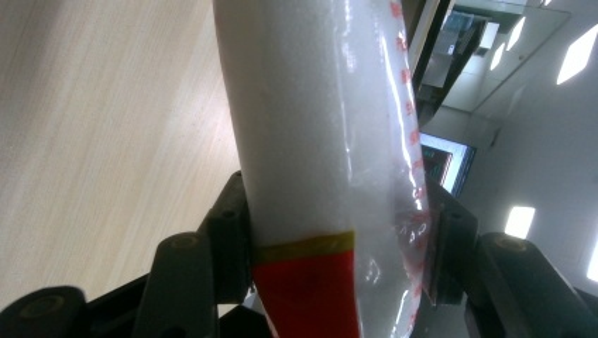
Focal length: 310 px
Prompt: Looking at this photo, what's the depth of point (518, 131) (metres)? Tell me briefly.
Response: Point (518, 131) has a depth from the camera of 3.727 metres.

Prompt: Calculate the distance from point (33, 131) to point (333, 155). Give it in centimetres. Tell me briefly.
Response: The 3D distance between point (33, 131) and point (333, 155) comes to 17.0 centimetres.

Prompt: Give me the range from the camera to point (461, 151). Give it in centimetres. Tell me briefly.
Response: Seen from the camera, point (461, 151) lies at a depth of 422.0 centimetres.

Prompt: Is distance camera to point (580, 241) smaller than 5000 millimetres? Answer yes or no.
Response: yes

